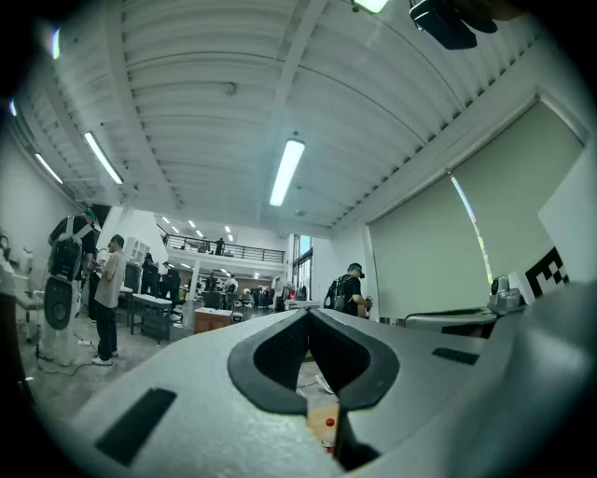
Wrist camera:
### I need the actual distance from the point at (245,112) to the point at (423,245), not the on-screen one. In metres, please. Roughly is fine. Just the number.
2.7

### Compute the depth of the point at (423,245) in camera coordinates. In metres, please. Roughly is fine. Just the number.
1.6

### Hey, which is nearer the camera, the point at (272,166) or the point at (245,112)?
point at (245,112)

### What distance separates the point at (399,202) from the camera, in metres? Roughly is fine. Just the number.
1.9

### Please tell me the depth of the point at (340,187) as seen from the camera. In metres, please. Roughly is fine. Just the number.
2.2

